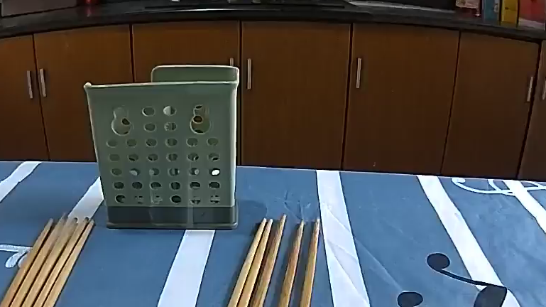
**Question:** Give me the width of the pale green perforated utensil holder, please. Report lengths in inches.
**Answer:** around 5.1 in

**Question:** depth of the pale green perforated utensil holder
Report lengths in inches.
**Answer:** around 14.9 in

